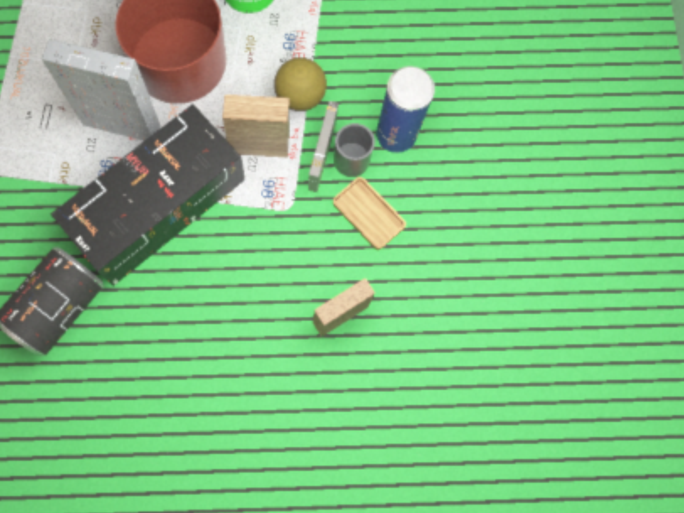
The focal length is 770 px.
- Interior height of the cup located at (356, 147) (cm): 5.2
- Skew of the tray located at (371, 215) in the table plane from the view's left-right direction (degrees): 47
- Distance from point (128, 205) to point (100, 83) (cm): 13.7
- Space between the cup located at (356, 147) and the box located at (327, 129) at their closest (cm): 0.8
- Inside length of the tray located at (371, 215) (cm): 8.1
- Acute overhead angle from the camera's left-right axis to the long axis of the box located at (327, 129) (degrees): 76
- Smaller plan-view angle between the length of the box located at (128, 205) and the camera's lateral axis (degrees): 42
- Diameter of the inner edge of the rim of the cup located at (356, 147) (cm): 4.2
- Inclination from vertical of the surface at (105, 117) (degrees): 0
